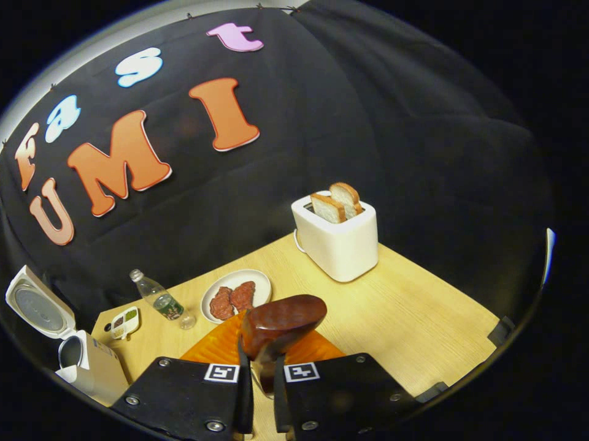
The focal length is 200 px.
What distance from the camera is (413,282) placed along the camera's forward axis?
1.151 ft

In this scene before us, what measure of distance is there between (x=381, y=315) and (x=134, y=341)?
26.68 inches

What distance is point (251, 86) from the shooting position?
0.53m

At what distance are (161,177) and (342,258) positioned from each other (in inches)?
23.61

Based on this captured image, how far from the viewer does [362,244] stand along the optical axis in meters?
0.37

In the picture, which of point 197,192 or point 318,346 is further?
point 197,192

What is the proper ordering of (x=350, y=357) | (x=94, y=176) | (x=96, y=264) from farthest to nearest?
(x=96, y=264) → (x=94, y=176) → (x=350, y=357)

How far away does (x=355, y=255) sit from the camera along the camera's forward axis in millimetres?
377

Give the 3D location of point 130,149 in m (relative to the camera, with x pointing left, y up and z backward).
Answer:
(0.513, 0.272, -0.431)

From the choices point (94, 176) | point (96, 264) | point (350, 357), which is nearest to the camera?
point (350, 357)

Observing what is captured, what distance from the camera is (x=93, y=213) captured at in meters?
0.43

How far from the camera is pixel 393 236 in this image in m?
0.84

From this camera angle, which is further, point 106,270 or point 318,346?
point 106,270

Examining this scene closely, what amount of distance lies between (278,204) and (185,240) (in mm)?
387

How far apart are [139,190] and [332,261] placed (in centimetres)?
63.7

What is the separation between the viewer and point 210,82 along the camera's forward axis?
1.507ft

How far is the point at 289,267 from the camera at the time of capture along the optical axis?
53.5 cm

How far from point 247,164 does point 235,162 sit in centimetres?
4.2

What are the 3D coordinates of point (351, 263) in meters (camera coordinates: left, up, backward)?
(-0.119, -0.098, -0.384)

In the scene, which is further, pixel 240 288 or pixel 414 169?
pixel 414 169

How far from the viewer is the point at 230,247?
2.405 ft

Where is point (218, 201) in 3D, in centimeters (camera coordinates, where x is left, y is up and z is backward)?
(26.0, 7.8, -64.4)

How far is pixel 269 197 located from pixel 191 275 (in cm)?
49.2
